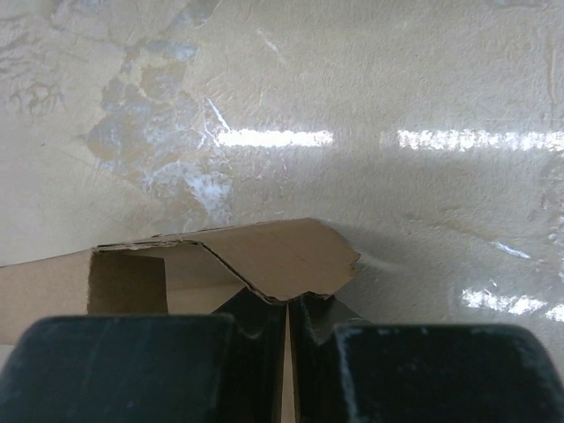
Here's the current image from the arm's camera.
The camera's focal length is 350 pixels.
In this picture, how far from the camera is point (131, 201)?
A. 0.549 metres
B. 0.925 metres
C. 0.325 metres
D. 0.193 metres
D.
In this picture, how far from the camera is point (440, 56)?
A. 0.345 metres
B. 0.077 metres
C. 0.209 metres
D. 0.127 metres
D.
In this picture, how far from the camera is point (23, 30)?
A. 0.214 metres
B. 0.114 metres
A.
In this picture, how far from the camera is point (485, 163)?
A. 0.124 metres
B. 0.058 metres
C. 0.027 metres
A.
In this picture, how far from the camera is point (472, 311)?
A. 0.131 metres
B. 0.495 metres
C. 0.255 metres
A.
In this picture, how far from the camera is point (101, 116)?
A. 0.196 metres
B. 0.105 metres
A.
